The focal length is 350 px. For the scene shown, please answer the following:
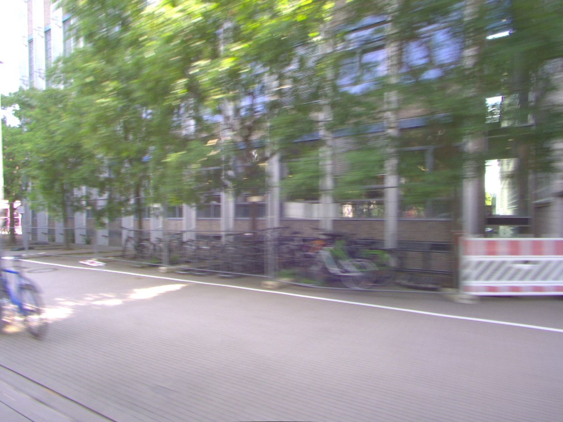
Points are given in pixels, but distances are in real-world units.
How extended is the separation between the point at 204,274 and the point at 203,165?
3.21m

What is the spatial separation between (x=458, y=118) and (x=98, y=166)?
9.02 metres

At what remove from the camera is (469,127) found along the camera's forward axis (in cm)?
457

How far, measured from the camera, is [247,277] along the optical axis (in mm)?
8238

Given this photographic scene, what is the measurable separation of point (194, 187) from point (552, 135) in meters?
5.64

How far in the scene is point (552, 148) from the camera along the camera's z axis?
5.12 m

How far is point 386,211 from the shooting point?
13806 mm

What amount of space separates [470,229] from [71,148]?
1278 centimetres

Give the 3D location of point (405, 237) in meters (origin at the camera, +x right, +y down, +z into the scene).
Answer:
(4.80, 1.01, 13.45)

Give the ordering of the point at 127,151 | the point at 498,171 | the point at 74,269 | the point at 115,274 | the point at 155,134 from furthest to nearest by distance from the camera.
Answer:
the point at 74,269 → the point at 115,274 → the point at 127,151 → the point at 155,134 → the point at 498,171

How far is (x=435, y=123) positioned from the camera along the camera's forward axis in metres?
5.24

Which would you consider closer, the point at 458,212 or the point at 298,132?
the point at 298,132

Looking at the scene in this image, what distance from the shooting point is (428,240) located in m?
13.0

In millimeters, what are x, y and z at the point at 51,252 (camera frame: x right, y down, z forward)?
(-9225, 1597, 13600)

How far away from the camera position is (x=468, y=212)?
12238mm

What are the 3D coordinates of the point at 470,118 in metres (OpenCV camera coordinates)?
(2.49, -1.17, 4.65)

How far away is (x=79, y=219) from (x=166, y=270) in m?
19.2

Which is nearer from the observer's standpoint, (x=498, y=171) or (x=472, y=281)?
(x=498, y=171)

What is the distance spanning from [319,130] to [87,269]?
768cm

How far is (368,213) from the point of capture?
14.3 meters

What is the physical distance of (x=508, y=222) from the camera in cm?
1695

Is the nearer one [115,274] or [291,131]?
[291,131]

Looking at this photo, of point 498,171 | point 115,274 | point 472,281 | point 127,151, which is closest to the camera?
point 498,171
